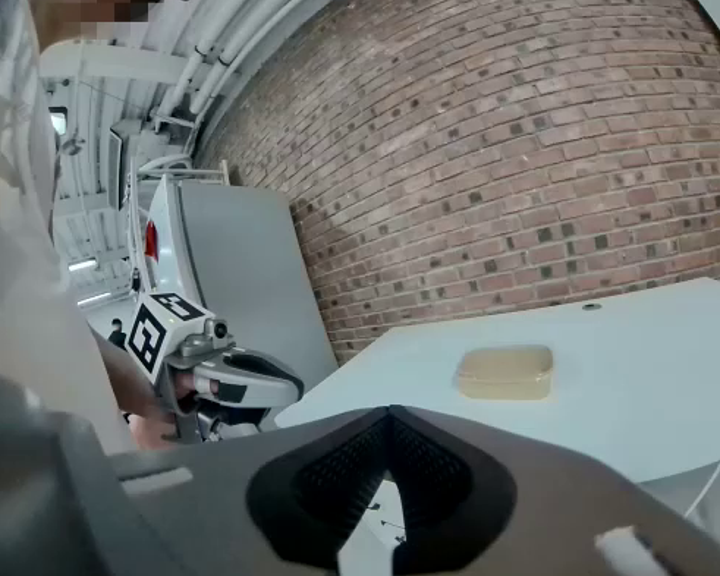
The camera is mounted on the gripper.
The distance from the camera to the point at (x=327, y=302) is 115.5 cm.
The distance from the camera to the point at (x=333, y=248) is 105.4 cm.
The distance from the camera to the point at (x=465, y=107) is 59.8 cm.
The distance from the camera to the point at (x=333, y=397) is 51.2 cm.
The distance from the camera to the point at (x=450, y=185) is 69.6 cm.
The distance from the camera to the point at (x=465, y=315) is 76.2 cm.
